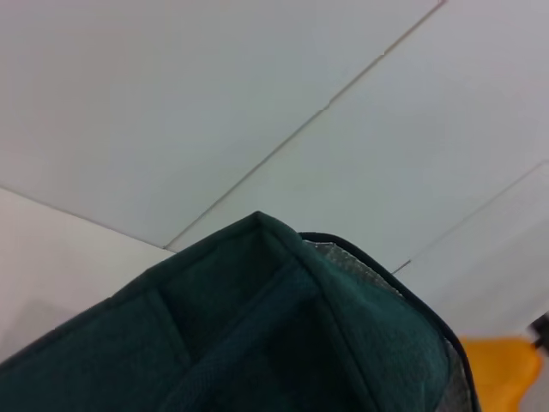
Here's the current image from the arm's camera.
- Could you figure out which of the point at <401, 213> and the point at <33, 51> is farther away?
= point at <401, 213>
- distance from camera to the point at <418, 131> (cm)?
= 54.2
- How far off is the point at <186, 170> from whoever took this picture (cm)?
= 45.9
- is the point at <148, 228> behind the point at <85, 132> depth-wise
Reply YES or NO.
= YES
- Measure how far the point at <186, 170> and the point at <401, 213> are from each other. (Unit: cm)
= 30.9
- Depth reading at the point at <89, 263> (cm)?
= 42.1
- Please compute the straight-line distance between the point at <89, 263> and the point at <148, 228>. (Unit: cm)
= 8.6
